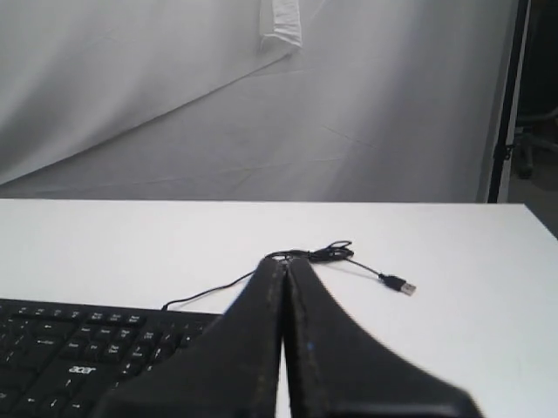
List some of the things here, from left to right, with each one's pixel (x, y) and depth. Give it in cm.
- black keyboard: [57, 360]; 37.5 cm
- black USB cable: [337, 251]; 54.4 cm
- gray fabric curtain: [391, 100]; 104.6 cm
- black metal pole: [500, 153]; 101.4 cm
- black office chair: [538, 105]; 223.2 cm

